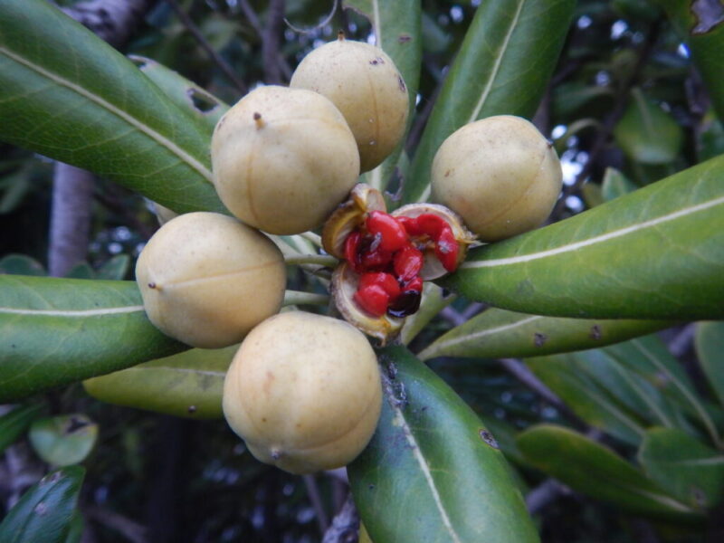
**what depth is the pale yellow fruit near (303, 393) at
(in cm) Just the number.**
8.4

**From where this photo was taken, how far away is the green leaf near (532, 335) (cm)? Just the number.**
11.4

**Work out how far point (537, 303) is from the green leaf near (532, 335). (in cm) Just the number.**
2.4

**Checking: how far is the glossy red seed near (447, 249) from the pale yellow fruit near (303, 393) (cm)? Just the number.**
2.2

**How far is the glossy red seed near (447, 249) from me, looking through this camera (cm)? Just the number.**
9.7

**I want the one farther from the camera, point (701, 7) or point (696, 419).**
point (696, 419)

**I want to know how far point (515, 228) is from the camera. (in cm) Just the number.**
9.9

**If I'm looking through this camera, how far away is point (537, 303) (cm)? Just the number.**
9.1

